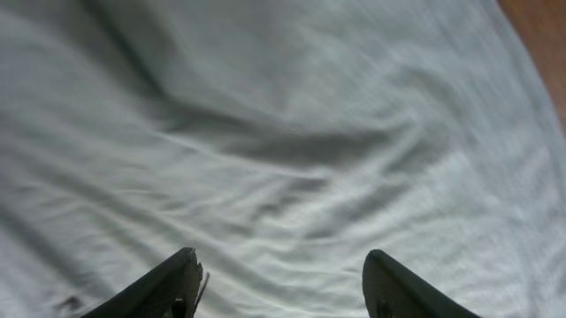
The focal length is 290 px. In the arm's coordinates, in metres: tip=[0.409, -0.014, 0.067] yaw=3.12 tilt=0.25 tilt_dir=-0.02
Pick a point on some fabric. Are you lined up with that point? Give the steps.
Fabric: at (337, 132)
Spot straight below the gripper: (313, 166)
Error right in the picture ~ 0.011 m
Error up in the picture ~ 0.021 m
Picture right, in the arm's axes = (cos(yaw), sin(yaw)) = (cos(3.12), sin(3.12)) = (-1.000, 0.022)
Picture up, in the arm's axes = (-sin(yaw), cos(yaw)) = (-0.022, -1.000)
Move = error right * picture right + error up * picture up = 0.011 * (-1.000, 0.022) + 0.021 * (-0.022, -1.000) = (-0.011, -0.021) m
New position = tip + move = (0.409, -0.014) + (-0.011, -0.021) = (0.398, -0.035) m
Distance to move = sqrt((-0.011)**2 + (-0.021)**2) = 0.024 m
Lined up (within 0.02 m)? 0.024 >= 0.02, so no
